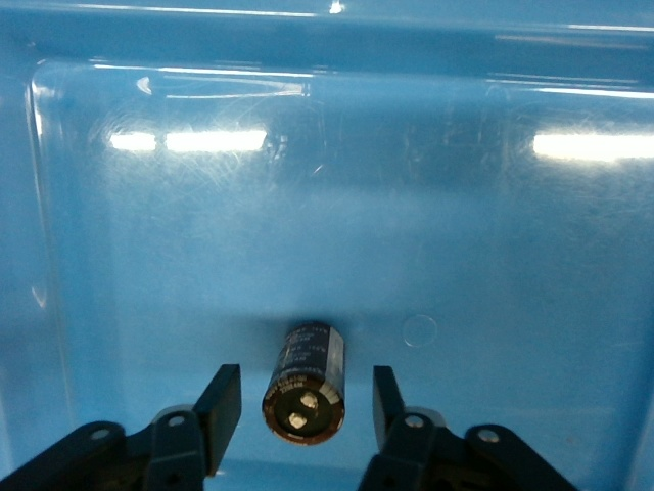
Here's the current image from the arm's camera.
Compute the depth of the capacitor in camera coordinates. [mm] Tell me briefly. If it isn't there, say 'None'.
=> Approximately 141 millimetres.
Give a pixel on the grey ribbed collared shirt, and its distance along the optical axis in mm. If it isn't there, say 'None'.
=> None
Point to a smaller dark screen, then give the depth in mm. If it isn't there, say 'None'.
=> None
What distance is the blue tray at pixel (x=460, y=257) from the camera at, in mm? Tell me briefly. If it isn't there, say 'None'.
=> It's 175 millimetres away.
